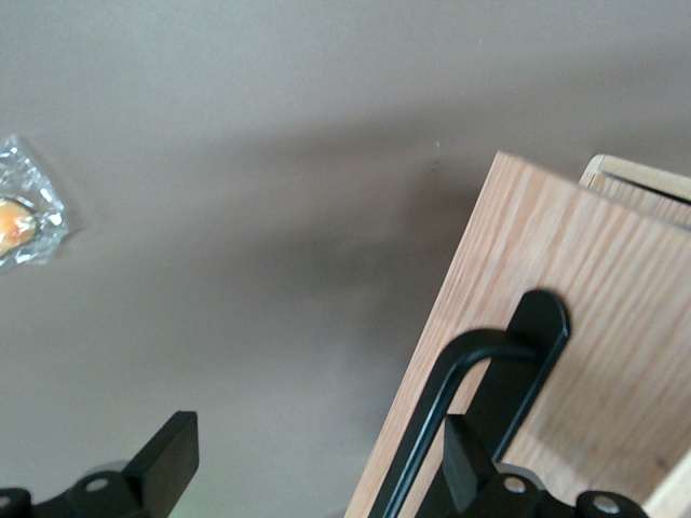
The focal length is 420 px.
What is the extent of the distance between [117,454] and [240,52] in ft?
1.43

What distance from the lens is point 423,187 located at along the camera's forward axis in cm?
38.7

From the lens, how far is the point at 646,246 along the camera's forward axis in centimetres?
12.6

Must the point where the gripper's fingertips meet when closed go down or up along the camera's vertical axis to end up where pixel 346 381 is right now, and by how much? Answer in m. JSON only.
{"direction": "down", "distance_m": 0.079}

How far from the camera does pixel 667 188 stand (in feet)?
1.06

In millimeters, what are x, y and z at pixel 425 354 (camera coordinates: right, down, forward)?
(41, 48, 223)

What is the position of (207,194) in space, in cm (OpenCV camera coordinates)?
(-12.0, -6.0, 35.6)

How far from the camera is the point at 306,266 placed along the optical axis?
40.1 centimetres

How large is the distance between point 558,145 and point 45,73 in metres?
0.42

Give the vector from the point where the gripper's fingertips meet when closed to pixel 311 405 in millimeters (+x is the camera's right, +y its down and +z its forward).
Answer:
(-31, 109, 318)

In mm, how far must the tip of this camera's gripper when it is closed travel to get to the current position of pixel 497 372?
71

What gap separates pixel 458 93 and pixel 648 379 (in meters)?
0.29

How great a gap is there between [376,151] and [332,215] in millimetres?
69

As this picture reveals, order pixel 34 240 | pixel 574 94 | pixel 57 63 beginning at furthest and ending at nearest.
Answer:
pixel 574 94, pixel 34 240, pixel 57 63

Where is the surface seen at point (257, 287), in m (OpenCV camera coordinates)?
(-0.088, 0.022, 0.403)

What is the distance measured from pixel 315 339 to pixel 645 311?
0.34m

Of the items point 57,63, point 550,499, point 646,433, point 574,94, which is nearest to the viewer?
point 550,499

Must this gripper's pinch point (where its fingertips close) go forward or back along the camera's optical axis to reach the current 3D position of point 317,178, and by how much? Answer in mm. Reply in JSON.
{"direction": "forward", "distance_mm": 203}

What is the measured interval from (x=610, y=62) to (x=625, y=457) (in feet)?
1.20

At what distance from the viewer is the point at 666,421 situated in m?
0.12

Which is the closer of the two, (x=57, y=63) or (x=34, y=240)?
(x=57, y=63)

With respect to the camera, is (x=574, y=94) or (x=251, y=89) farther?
(x=574, y=94)

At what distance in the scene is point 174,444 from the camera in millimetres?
128

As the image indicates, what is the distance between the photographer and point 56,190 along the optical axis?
329 millimetres

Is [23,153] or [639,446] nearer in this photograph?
[639,446]

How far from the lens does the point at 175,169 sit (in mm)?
342

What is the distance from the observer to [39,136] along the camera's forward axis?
315 mm
